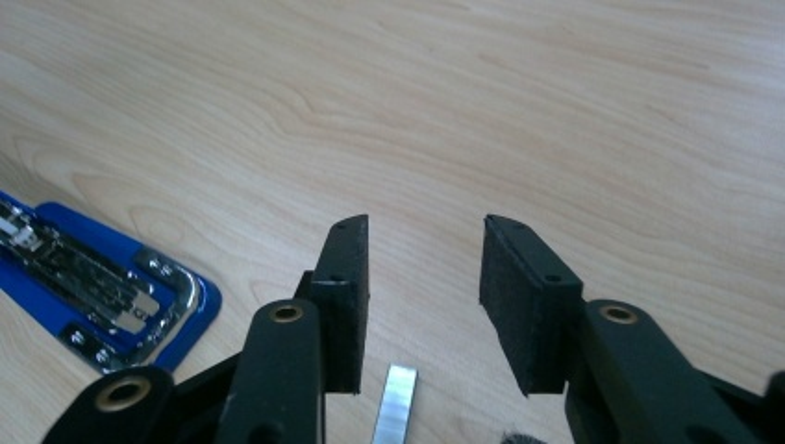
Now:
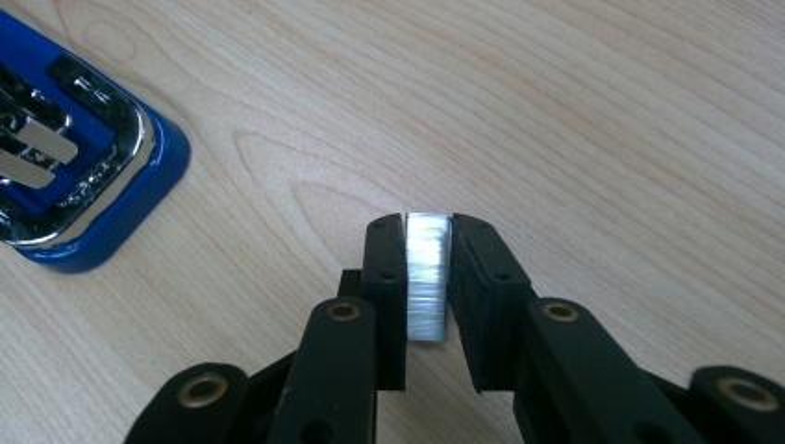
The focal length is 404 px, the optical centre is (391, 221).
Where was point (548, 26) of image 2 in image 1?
[447, 190]
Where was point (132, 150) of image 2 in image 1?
[188, 303]
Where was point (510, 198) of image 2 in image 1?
[433, 303]
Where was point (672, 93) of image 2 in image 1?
[529, 222]
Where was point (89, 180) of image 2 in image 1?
[161, 325]
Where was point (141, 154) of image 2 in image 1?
[193, 305]
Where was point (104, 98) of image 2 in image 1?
[169, 271]
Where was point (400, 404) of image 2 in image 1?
out of view
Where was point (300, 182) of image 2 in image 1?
hidden
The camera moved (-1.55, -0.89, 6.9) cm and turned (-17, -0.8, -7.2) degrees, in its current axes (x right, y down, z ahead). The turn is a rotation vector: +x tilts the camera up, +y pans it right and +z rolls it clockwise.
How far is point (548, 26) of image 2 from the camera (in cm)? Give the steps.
Same point in image 1: (447, 190)
Lens distortion: small
Corrected for the turn = (447, 190) rotated by (17, 0.8, 7.2) degrees = (468, 71)
Parallax in x = 468 - 548 = -80 px
Pixels from centre = 468 - 391 = 77 px
Depth = (focal length * move right - pixels from centre * move ahead) / parallax = (404 * (-1.55) - 77 * 6.9) / (-80) = (-626.2 - 531.3) / (-80) = -1157.5 / (-80) = 14.5 cm
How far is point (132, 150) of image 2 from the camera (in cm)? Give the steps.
Same point in image 1: (188, 303)
Lens distortion: small
Corrected for the turn = (188, 303) rotated by (17, 0.8, 7.2) degrees = (195, 157)
Parallax in x = 195 - 132 = 63 px
Pixels from centre = 195 - 391 = -196 px
Depth = (focal length * move right - pixels from centre * move ahead) / parallax = (404 * (-1.55) - (-196) * 6.9) / 63 = (-626.2 - (-1352.4)) / 63 = 726.2 / 63 = 11.5 cm
